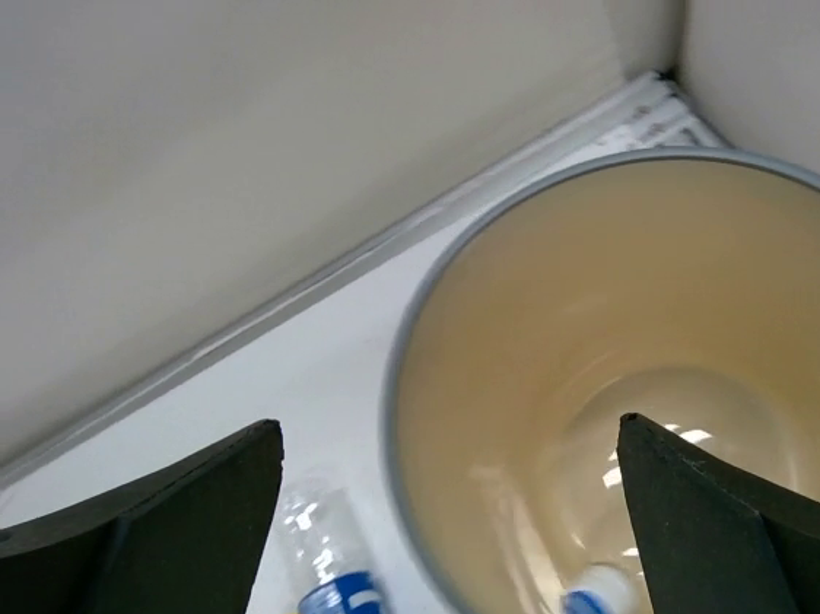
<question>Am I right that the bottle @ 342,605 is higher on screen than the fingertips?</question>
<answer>no</answer>
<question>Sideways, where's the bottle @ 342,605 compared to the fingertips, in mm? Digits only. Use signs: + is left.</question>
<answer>96</answer>
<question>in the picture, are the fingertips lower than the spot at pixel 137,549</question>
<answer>no</answer>
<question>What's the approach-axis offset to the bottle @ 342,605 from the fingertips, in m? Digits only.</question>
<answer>0.059</answer>
